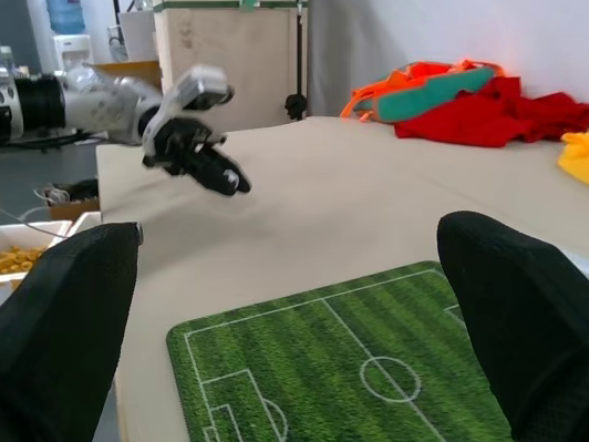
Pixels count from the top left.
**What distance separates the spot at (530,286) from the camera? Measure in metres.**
0.070 m, roughly.

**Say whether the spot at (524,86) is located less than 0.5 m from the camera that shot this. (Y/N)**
N

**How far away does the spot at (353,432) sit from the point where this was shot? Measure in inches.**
Approximately 8.9 in.

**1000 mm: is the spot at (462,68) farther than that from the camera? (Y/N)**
N

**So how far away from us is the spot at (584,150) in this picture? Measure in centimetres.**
About 62.1 cm from the camera.

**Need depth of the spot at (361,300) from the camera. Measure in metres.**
The depth is 0.329 m.

